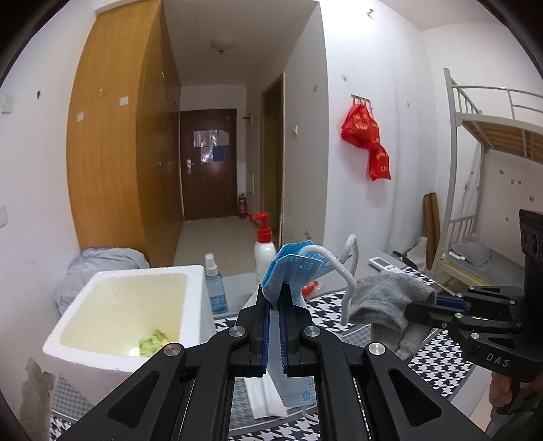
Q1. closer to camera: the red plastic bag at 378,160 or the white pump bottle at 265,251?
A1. white pump bottle

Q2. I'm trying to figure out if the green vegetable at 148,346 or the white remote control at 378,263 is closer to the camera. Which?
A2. green vegetable

